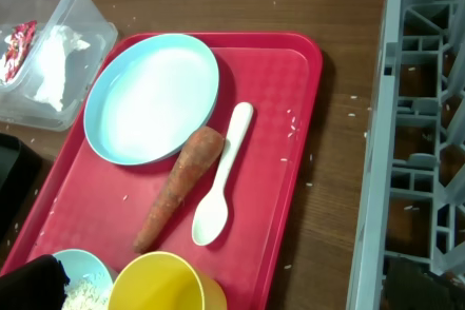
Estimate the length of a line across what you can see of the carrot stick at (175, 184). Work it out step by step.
Real span ≈ 13.0 cm
Edge pixels: (137, 236), (215, 131)
Apparent span = √((215 − 137)² + (236 − 131)²) = 131 px
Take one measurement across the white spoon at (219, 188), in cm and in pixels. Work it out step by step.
Real span ≈ 15.5 cm
Edge pixels: (201, 245), (248, 104)
Apparent span = √((248 − 201)² + (245 − 104)²) = 149 px
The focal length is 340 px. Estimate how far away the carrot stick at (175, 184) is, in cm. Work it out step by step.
Distance from the camera = focal length × real span ÷ apparent span = 340 × 13.0 ÷ 131 = 33.7 cm
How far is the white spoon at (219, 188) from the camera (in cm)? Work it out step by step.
Distance from the camera = focal length × real span ÷ apparent span = 340 × 15.5 ÷ 149 = 35.4 cm
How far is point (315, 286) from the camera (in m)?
0.286
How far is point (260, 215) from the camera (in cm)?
32.4
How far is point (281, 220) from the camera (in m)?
0.306
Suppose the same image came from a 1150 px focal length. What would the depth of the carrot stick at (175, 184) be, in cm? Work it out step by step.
Distance from the camera = focal length × real span ÷ apparent span = 1150 × 13.0 ÷ 131 = 114.1 cm
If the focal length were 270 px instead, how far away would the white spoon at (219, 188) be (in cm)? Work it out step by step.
Distance from the camera = focal length × real span ÷ apparent span = 270 × 15.5 ÷ 149 = 28.1 cm
